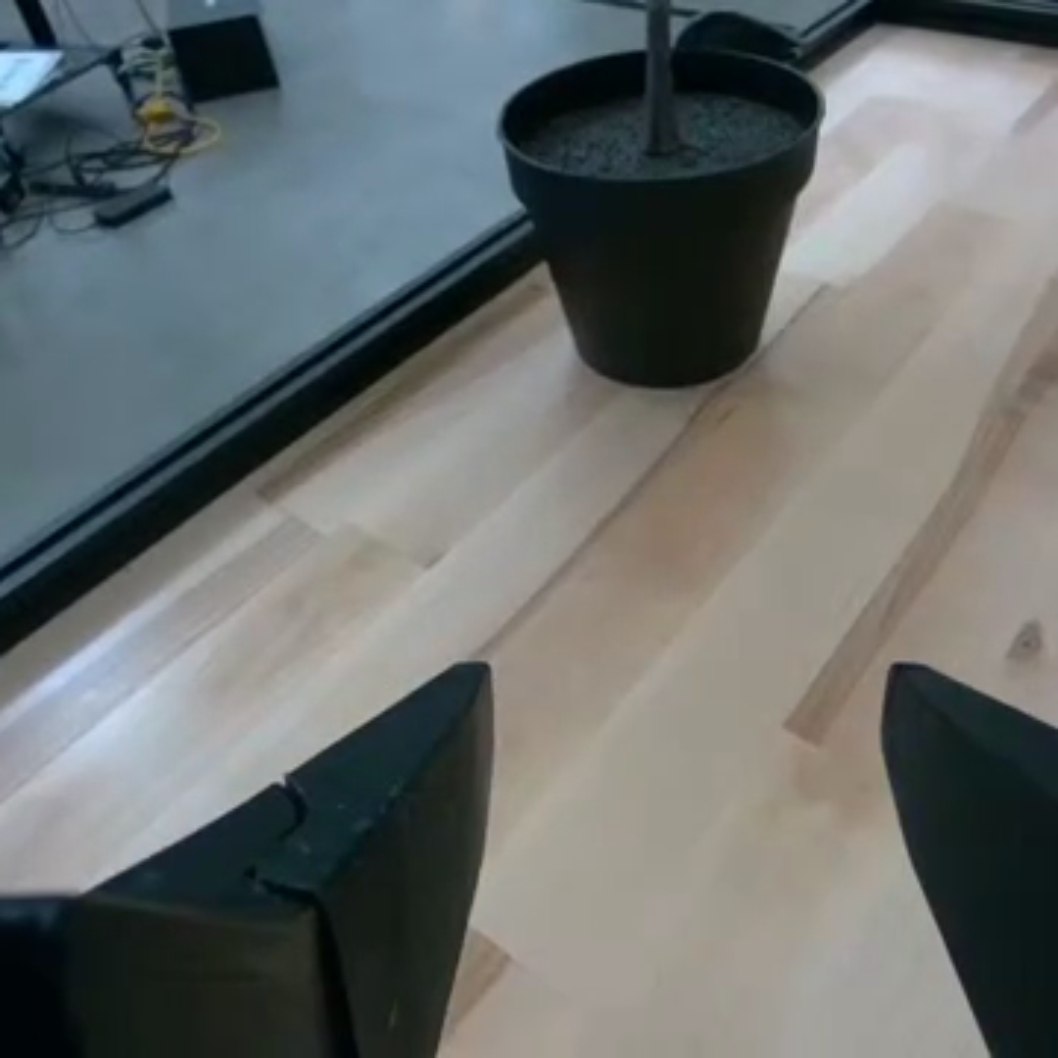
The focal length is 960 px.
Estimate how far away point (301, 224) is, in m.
2.369
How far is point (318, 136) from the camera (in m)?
2.728
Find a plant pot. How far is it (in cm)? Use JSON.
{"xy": [665, 245], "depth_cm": 33.1}
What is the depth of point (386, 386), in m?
0.409
